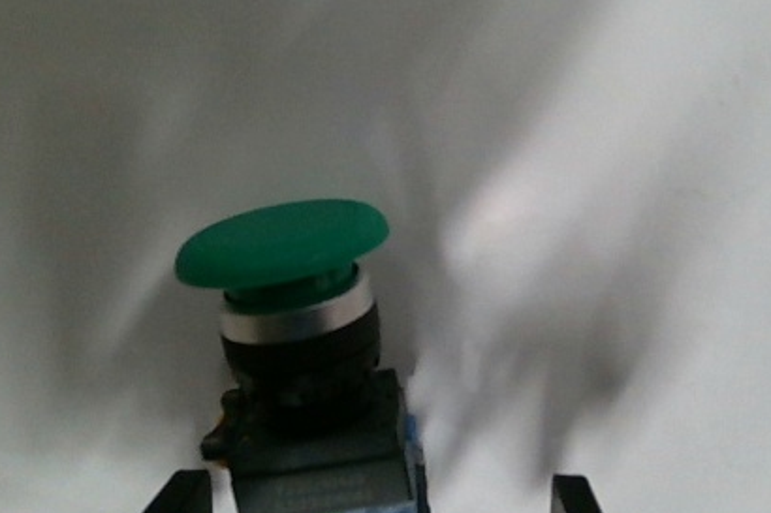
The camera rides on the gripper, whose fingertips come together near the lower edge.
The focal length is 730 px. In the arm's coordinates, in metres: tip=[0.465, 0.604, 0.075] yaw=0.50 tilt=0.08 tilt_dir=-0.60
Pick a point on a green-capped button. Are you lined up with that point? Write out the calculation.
Green-capped button: at (307, 388)
Spot straight below the gripper: (387, 504)
Offset right in the picture ≈ -0.013 m
Offset up in the picture ≈ 0.039 m
Picture right, in the arm's axes = (cos(yaw), sin(yaw)) = (cos(0.50), sin(0.50)) = (0.878, 0.479)
Picture up, in the arm's axes = (-sin(yaw), cos(yaw)) = (-0.479, 0.878)
Move = offset right × picture right + offset up × picture up = -0.013 × (0.878, 0.479) + 0.039 × (-0.479, 0.878) = (-0.030, 0.028) m
New position = tip + move = (0.465, 0.604) + (-0.030, 0.028) = (0.435, 0.632) m
Distance to move = √((-0.030)² + 0.028²) = 0.041 m
Lined up (within 0.02 m)? 0.041 ≥ 0.02, so no
